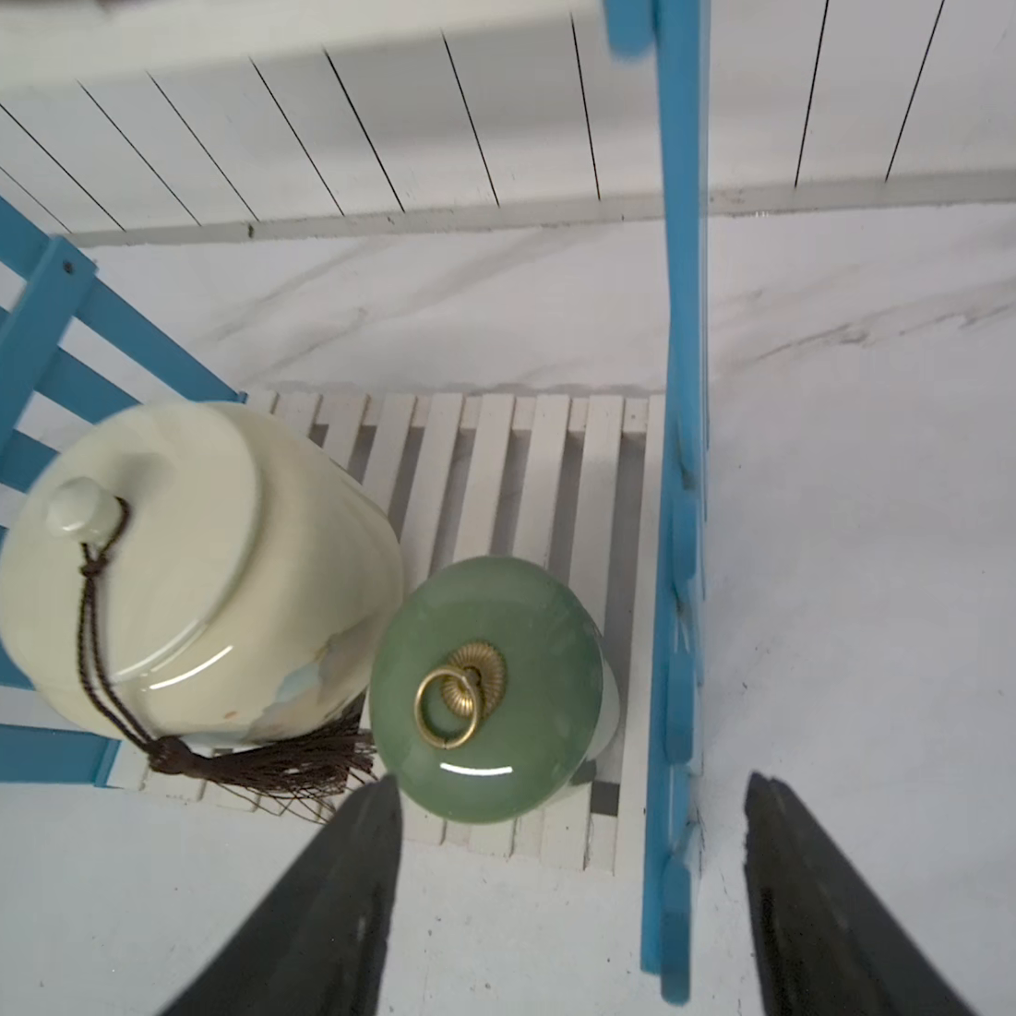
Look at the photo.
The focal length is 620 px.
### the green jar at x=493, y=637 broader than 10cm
No

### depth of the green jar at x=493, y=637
Estimated at 198mm.

